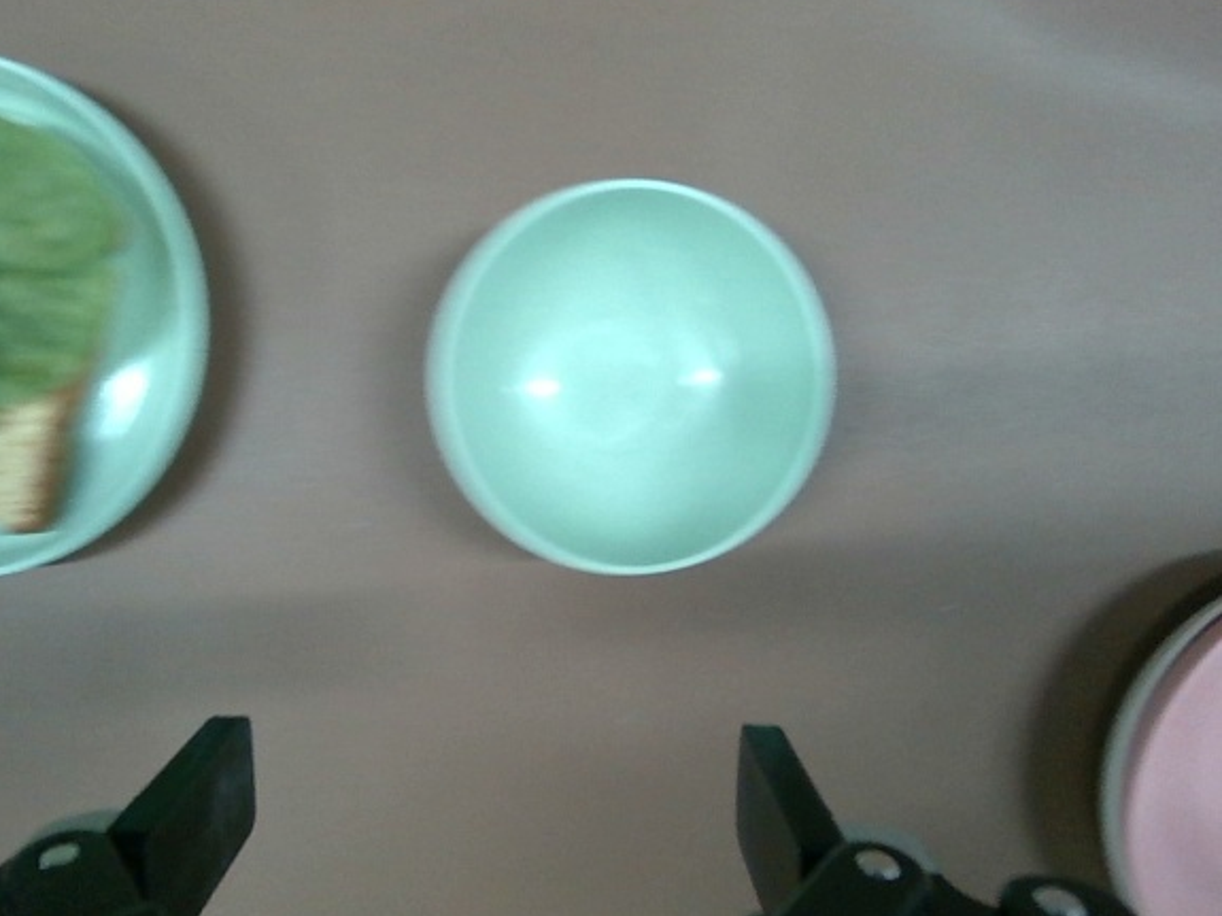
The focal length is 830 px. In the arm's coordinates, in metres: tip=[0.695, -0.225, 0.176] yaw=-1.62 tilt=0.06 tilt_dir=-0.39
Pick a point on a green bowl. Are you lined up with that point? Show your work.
Green bowl: at (634, 351)
Spot straight below the gripper: (515, 596)
Gap right in the image ≈ 0.048 m
Gap up in the image ≈ 0.098 m
Image right, in the arm's axes = (cos(yaw), sin(yaw)) = (cos(-1.62), sin(-1.62)) = (-0.049, -0.999)
Image up, in the arm's axes = (-sin(yaw), cos(yaw)) = (0.999, -0.049)
Move = gap right * image right + gap up * image up = 0.048 * (-0.049, -0.999) + 0.098 * (0.999, -0.049) = (0.096, -0.053) m
New position = tip + move = (0.695, -0.225) + (0.096, -0.053) = (0.791, -0.278) m
Length of the move = sqrt(0.096^2 + (-0.053)^2) = 0.110 m
Lined up (within 0.02 m)? 0.110 >= 0.02, so no
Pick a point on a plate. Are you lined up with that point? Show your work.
Plate: at (147, 383)
Spot straight below the gripper: (515, 596)
Gap right in the image ≈ -0.142 m
Gap up in the image ≈ 0.089 m
Image right, in the arm's axes = (cos(yaw), sin(yaw)) = (cos(-1.62), sin(-1.62)) = (-0.049, -0.999)
Image up, in the arm's axes = (-sin(yaw), cos(yaw)) = (0.999, -0.049)
Move = gap right * image right + gap up * image up = -0.142 * (-0.049, -0.999) + 0.089 * (0.999, -0.049) = (0.096, 0.137) m
New position = tip + move = (0.695, -0.225) + (0.096, 0.137) = (0.791, -0.088) m
Length of the move = sqrt(0.096^2 + 0.137^2) = 0.167 m
Lined up (within 0.02 m)? 0.167 >= 0.02, so no
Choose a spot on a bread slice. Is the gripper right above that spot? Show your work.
Bread slice: at (1, 475)
Spot straight below the gripper: (515, 596)
Gap right in the image ≈ -0.193 m
Gap up in the image ≈ 0.055 m
Image right, in the arm's axes = (cos(yaw), sin(yaw)) = (cos(-1.62), sin(-1.62)) = (-0.049, -0.999)
Image up, in the arm's axes = (-sin(yaw), cos(yaw)) = (0.999, -0.049)
Move = gap right * image right + gap up * image up = -0.193 * (-0.049, -0.999) + 0.055 * (0.999, -0.049) = (0.064, 0.190) m
New position = tip + move = (0.695, -0.225) + (0.064, 0.190) = (0.759, -0.035) m
Length of the move = sqrt(0.064^2 + 0.190^2) = 0.200 m
Lined up (within 0.02 m)? 0.200 >= 0.02, so no
